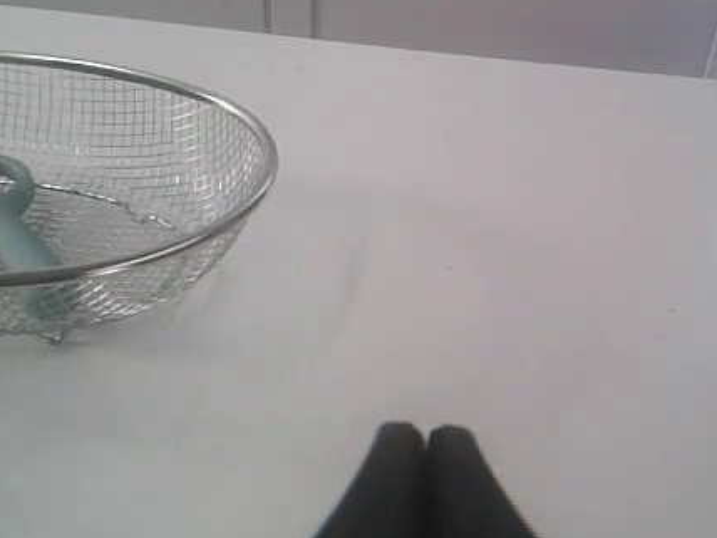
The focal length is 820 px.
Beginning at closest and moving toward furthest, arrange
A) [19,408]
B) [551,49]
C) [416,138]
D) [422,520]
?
[422,520] < [19,408] < [416,138] < [551,49]

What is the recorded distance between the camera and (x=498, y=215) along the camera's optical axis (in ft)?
1.612

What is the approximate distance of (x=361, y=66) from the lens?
686mm

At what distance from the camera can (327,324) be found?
404mm

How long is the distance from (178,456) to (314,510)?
61 millimetres

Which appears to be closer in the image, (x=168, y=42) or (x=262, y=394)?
(x=262, y=394)

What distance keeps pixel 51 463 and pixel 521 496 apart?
0.182 metres

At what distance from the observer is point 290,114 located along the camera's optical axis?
0.600 metres

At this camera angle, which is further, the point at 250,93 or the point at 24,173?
the point at 250,93

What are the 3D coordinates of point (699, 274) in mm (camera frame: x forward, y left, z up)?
(445, -188, -3)

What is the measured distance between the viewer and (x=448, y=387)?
0.368m

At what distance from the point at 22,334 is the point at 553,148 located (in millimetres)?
355

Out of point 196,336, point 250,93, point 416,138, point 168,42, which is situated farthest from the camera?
point 168,42

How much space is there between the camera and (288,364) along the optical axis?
1.247 ft

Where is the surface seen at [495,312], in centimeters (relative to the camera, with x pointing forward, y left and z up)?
(41.4, -6.9, -2.2)

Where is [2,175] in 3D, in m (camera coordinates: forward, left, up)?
(0.488, 0.200, 0.053)

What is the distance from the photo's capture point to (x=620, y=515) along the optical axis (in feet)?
1.020

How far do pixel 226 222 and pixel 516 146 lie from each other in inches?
10.87

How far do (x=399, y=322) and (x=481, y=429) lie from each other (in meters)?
0.079

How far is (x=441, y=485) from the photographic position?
0.096 m

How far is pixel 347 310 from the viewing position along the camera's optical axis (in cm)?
41.3

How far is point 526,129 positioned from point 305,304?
25.8 centimetres

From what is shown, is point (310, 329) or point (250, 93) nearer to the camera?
point (310, 329)
